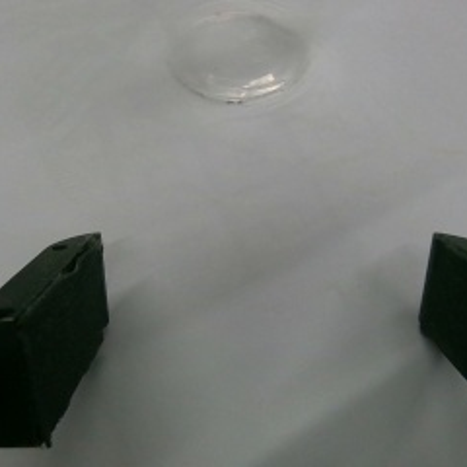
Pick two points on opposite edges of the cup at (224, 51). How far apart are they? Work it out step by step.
Actual size ≈ 5.1 cm
Endpoints: (170, 51), (308, 51)
Apparent size = 308 - 170 = 138 px
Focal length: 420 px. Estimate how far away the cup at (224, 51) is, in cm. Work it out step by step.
Depth = focal length · actual size / apparent size = 420 · 5.1 / 138 = 15.5 cm
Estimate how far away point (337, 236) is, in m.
0.118
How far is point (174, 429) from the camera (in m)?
0.094
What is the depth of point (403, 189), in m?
0.125
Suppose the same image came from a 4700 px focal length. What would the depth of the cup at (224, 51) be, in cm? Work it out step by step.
Depth = focal length · actual size / apparent size = 4700 · 5.1 / 138 = 173.7 cm
